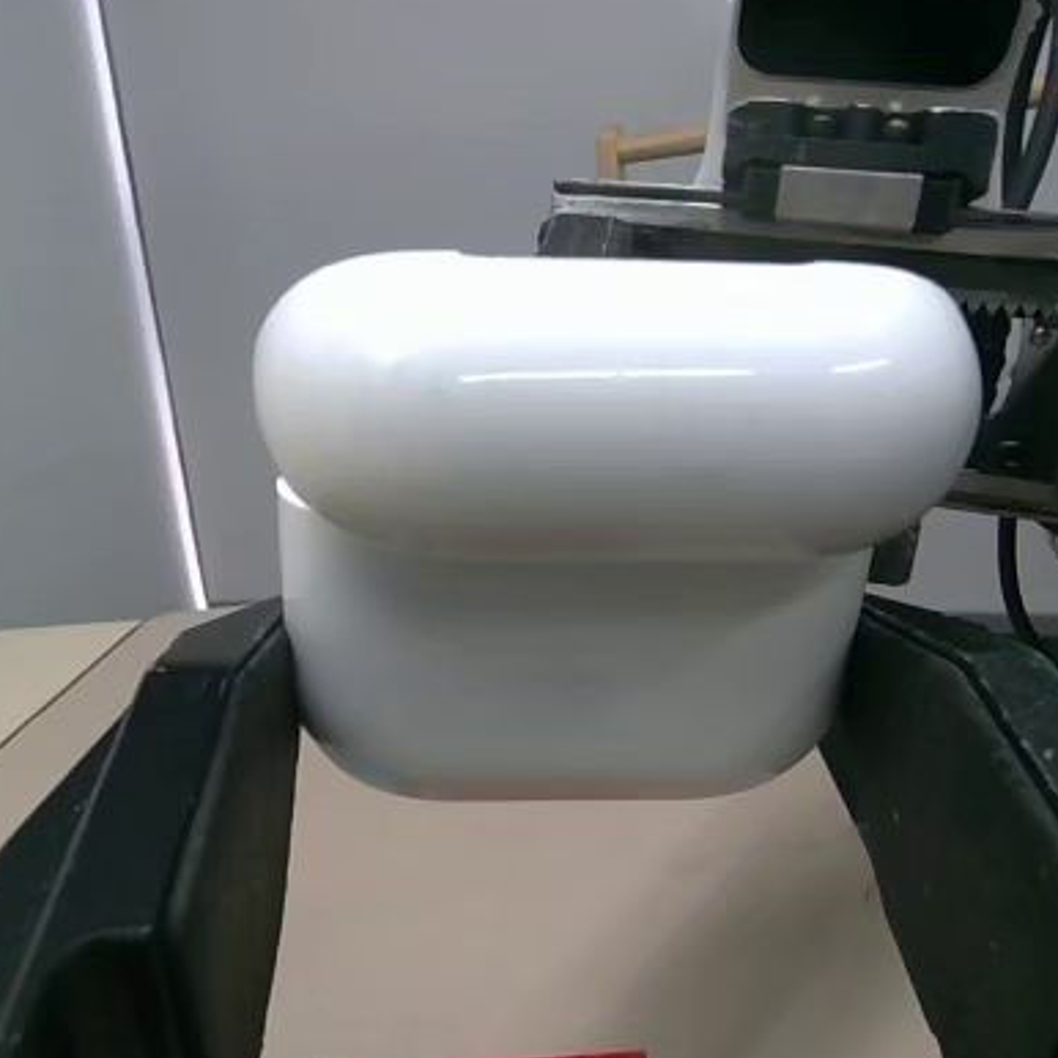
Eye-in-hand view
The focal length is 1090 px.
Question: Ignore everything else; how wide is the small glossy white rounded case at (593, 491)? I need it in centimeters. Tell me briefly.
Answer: Roughly 4.6 centimetres.

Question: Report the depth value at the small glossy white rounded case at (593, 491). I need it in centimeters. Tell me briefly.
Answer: Around 7.4 centimetres.

